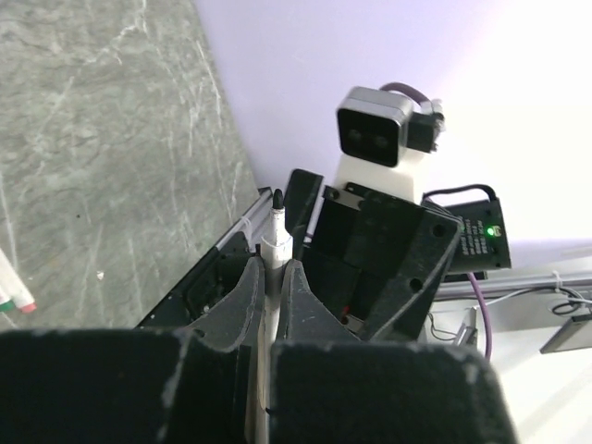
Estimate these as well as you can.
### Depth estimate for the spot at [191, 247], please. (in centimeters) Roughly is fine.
52

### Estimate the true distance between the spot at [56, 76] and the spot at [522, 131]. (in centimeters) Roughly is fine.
72

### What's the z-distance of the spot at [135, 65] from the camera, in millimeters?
468

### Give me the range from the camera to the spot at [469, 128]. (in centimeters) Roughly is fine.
67

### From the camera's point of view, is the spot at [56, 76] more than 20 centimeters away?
Yes.

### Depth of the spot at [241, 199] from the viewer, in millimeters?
686

